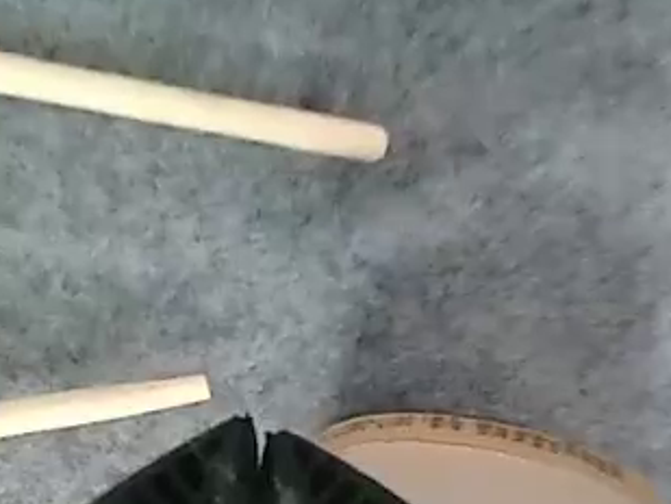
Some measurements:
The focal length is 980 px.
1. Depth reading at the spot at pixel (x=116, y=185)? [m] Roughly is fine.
0.15
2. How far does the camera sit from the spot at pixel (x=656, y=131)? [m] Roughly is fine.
0.16
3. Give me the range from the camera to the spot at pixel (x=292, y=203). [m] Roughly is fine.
0.16
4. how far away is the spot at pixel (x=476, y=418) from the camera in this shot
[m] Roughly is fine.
0.17
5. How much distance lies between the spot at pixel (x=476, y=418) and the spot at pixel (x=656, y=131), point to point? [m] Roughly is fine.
0.06
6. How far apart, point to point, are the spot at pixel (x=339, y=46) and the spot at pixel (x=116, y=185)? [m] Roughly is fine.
0.04
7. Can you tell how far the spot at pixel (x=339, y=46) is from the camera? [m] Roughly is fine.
0.15
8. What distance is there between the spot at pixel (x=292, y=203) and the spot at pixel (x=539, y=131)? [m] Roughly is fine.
0.04
